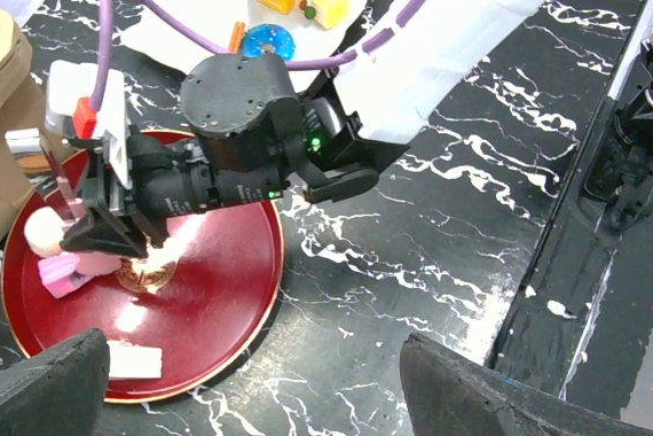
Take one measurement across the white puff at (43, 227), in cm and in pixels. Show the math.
Physical size ≈ 5.3 cm
Edges: (35, 211), (57, 255)
Size in the image = √((57 − 35)² + (255 − 211)²) = 49 px
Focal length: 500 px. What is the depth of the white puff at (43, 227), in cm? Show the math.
Depth = focal length × physical size / size in the image = 500 × 5.3 / 49 = 54.1 cm
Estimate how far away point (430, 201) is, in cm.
53.3
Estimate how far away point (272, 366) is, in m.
0.49
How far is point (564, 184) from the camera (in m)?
0.53
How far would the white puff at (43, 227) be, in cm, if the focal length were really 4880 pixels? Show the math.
Depth = focal length × physical size / size in the image = 4880 × 5.3 / 49 = 527.8 cm
